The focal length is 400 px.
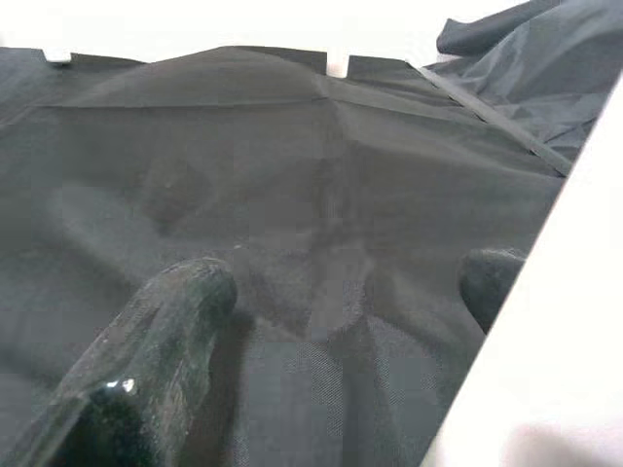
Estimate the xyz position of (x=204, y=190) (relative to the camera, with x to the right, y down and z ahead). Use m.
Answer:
(-0.051, -0.017, 0.188)

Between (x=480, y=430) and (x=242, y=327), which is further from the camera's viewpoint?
(x=242, y=327)

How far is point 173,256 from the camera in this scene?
14.7cm

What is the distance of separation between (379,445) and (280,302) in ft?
0.177

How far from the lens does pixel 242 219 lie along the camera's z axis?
176mm

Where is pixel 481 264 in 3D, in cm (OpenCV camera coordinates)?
(4.1, 0.9, 9.4)

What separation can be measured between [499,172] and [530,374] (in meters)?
0.172

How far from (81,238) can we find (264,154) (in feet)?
0.346

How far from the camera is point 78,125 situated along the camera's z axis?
0.787ft

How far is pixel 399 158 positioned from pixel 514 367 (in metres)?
0.170

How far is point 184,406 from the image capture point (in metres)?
0.070

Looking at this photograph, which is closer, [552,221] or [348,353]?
[552,221]

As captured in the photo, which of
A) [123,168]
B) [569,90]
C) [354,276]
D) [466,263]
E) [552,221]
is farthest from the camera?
[569,90]

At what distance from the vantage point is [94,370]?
59 mm

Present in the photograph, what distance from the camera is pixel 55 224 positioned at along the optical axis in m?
0.152

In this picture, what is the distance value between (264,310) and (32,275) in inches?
2.99

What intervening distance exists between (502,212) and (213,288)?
0.507 feet

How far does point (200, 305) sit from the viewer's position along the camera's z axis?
0.256ft

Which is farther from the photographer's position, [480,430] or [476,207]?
[476,207]

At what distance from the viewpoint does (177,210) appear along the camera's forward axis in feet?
0.567

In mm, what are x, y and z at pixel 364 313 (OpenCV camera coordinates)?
(17, 28, 129)

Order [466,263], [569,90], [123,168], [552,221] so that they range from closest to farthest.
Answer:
[552,221] < [466,263] < [123,168] < [569,90]

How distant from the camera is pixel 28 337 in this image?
10.8 centimetres
